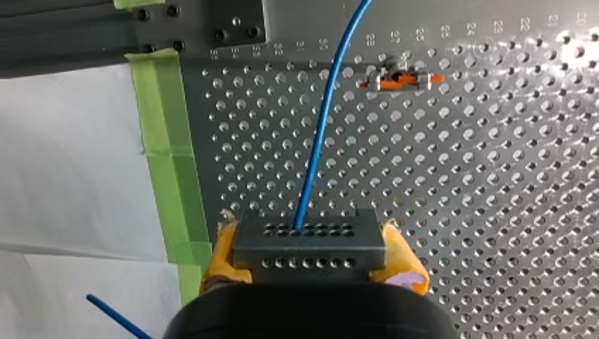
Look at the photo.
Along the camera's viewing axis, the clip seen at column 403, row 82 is 0.213 metres out.
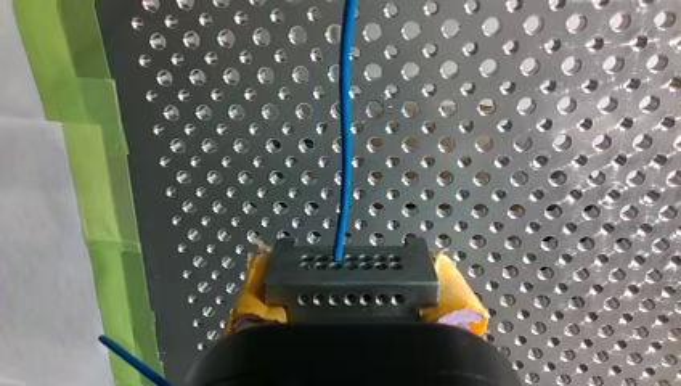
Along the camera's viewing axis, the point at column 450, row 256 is 0.297 metres out.
